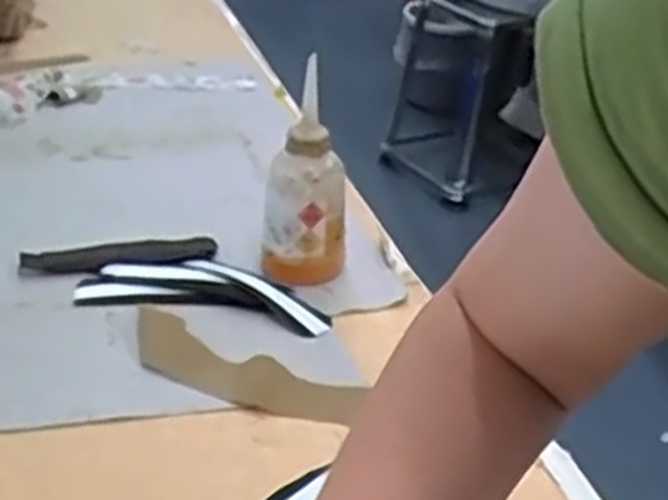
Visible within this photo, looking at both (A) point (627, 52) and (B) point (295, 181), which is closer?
(A) point (627, 52)

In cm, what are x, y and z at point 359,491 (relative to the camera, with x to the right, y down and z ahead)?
(1.0, 9.7, 36.8)

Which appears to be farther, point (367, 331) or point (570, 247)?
point (367, 331)

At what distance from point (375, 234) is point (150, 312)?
220 millimetres

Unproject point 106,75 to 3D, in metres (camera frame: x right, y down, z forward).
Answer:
(-0.254, -0.190, 1.062)

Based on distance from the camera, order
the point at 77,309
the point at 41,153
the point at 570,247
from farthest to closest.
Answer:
the point at 41,153
the point at 77,309
the point at 570,247

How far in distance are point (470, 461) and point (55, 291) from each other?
1.361 feet

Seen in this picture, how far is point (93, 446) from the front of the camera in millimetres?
549

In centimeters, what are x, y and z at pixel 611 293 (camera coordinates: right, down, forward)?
(10.0, 1.7, 35.2)

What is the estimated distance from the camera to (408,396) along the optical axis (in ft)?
1.274

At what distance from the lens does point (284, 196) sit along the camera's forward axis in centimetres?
68.5

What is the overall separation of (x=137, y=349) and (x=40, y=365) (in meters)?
0.066

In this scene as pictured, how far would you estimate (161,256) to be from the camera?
2.419ft

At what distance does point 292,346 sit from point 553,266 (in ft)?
1.086

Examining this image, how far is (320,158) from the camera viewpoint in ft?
2.275

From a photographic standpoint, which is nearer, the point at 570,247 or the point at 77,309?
the point at 570,247

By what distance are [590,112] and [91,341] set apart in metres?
0.449

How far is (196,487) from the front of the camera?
528 millimetres

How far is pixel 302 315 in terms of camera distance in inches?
26.88

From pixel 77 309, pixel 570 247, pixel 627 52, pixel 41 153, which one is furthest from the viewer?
pixel 41 153

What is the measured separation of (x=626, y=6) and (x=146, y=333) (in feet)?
1.476

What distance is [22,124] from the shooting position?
92.7 centimetres

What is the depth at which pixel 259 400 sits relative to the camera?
0.597m
